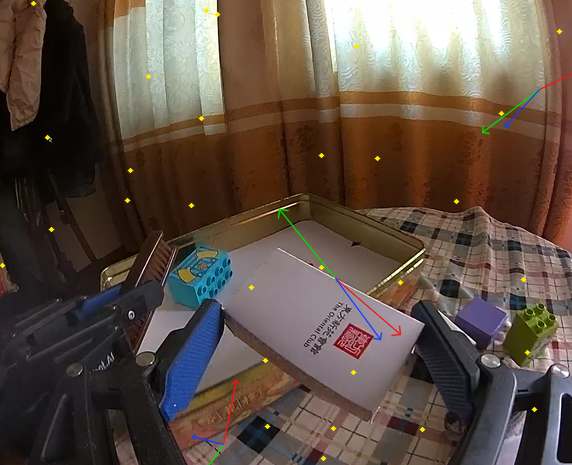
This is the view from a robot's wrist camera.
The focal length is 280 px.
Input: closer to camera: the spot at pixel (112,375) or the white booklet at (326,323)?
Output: the spot at pixel (112,375)
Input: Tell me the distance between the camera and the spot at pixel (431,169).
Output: 58.3 cm
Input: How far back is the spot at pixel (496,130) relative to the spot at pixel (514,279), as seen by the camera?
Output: 24.2 cm
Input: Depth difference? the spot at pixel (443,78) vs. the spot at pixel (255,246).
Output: 14.1 cm
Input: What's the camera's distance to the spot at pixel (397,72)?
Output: 51.9 cm
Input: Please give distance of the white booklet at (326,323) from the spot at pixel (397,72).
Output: 62.7 cm
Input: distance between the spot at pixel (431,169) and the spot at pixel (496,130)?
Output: 19.8 cm
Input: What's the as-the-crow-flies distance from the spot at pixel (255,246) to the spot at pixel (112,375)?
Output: 28.6 cm
